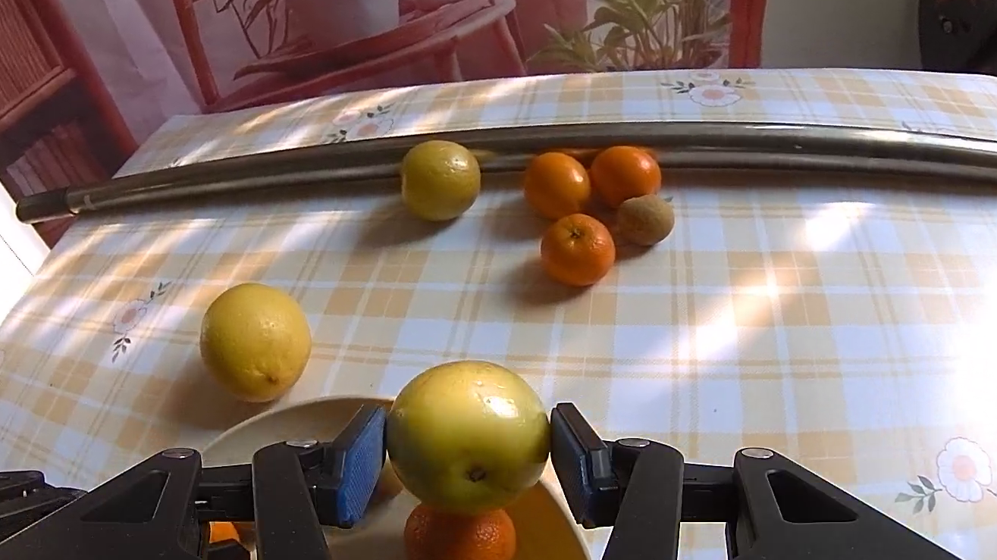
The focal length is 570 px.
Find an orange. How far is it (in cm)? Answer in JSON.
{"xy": [446, 543], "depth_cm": 16.9}
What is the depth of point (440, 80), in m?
0.73
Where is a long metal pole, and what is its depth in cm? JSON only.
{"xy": [681, 143], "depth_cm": 30.5}
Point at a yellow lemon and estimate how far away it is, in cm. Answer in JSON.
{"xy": [441, 173], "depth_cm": 31.1}
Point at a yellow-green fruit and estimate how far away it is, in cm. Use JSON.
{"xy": [256, 342], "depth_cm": 24.2}
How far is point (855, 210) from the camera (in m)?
0.27
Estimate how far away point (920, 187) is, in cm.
26.6
